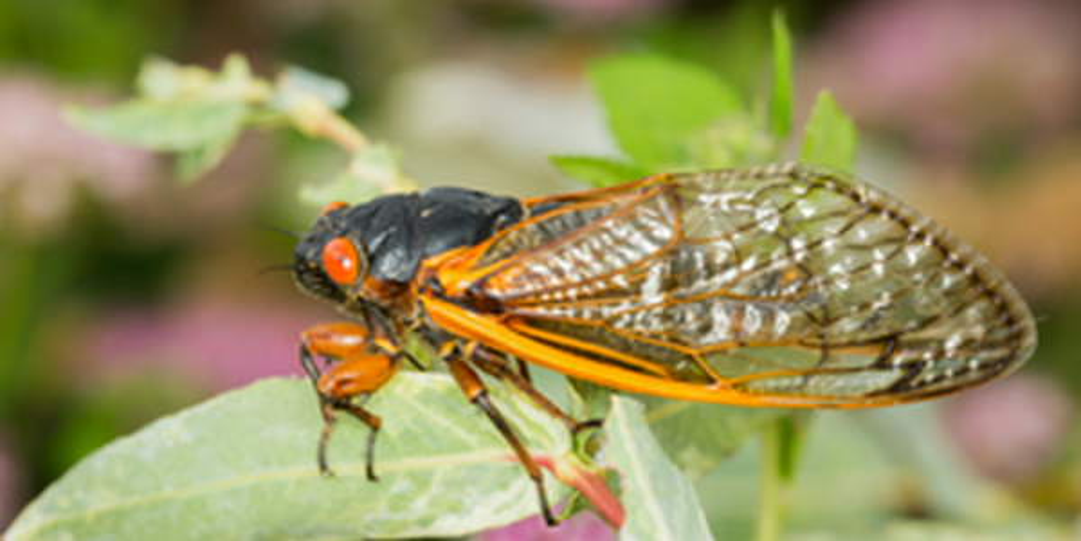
(1) How long is the cicada physically? No need to be exact.
Solution: 37 mm.
(2) So how far away from us is the green leaf @ (163, 123) in this picture? No need to be exact.
Solution: 88 mm.
